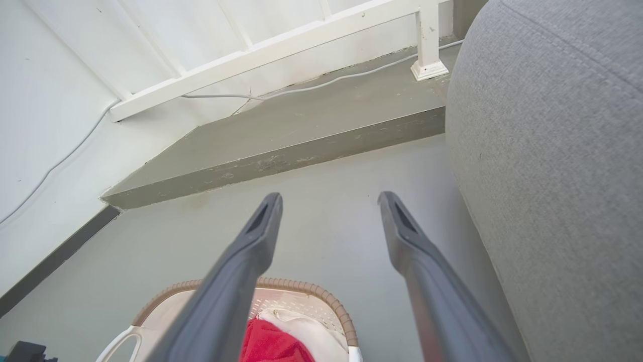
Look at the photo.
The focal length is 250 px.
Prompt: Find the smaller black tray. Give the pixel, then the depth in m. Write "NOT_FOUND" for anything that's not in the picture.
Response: NOT_FOUND

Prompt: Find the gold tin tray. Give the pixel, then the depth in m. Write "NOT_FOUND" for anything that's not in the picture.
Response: NOT_FOUND

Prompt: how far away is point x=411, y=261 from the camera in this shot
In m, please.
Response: 0.076

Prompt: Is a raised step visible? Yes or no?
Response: yes

